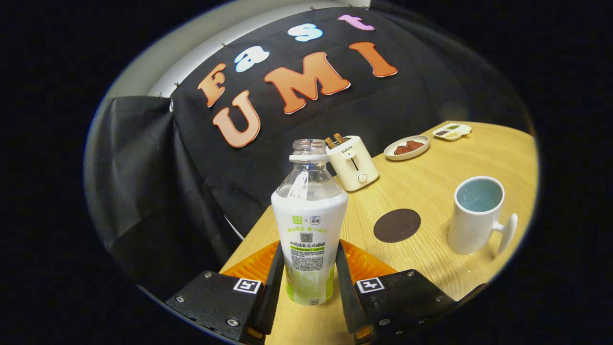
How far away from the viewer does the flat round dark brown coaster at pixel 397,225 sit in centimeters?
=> 21.0 cm
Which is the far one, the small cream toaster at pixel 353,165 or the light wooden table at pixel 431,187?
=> The small cream toaster
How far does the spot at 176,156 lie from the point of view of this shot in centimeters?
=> 69.2 cm
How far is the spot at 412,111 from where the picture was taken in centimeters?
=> 56.4 cm
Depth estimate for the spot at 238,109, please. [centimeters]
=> 66.7 cm
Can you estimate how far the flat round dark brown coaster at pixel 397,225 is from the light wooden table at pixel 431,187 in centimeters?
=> 12.7 cm
